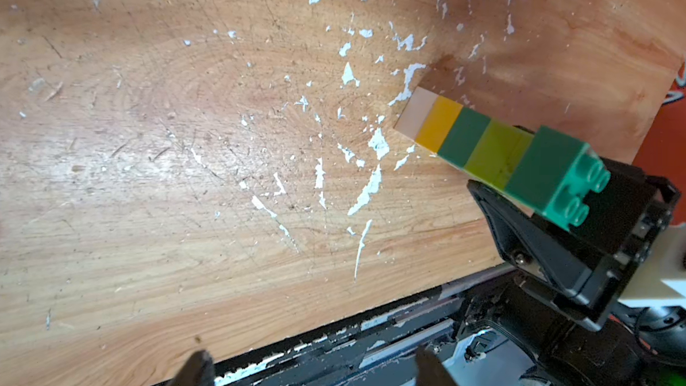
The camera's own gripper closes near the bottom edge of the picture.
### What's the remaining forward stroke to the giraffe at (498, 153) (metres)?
0.124 m

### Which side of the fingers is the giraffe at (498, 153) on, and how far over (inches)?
right: 4.0 in

